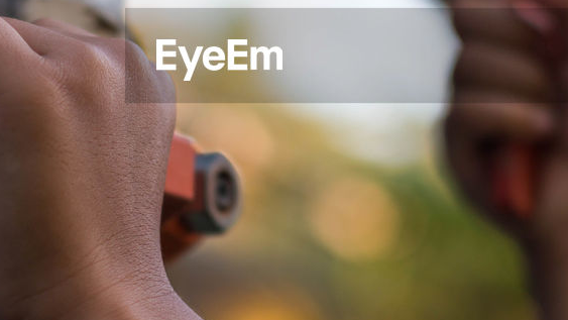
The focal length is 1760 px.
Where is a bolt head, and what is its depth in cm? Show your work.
Pixel: (213, 195)
Endpoints: (211, 233), (217, 153)
Size in the image = sqrt((217 - 211)^2 + (233 - 153)^2) = 80 px
Physical size ≈ 2.0 cm
Distance from the camera = focal length * physical size / size in the image = 1760 * 2.0 / 80 = 44.0 cm
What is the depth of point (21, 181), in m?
0.367
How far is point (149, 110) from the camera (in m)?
0.393
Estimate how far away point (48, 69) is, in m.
0.374
